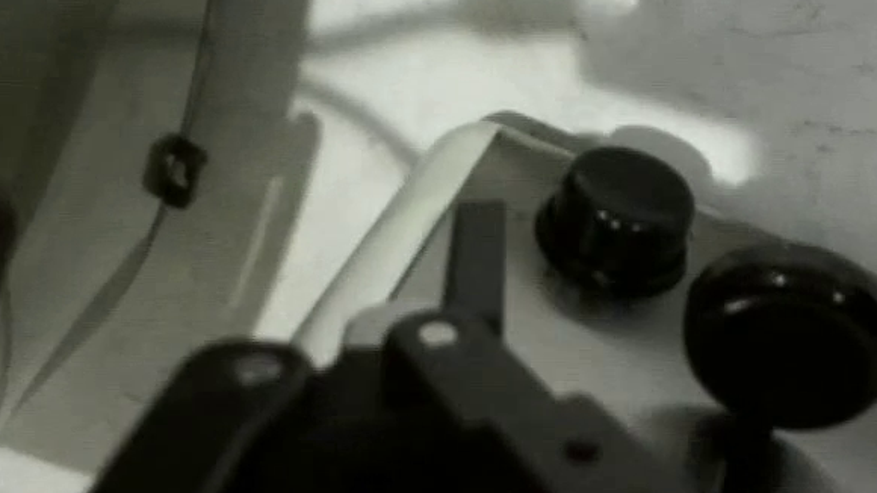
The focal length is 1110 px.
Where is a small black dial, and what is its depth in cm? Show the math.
Pixel: (614, 217)
Edges: (593, 290), (644, 154)
Size in the image = √((644 - 593)² + (290 - 154)²) = 145 px
Actual size ≈ 2.7 cm
Depth = focal length × actual size / size in the image = 1110 × 2.7 / 145 = 20.7 cm
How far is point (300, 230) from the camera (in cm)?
30.8
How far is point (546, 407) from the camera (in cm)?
10.2
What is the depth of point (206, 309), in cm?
33.8
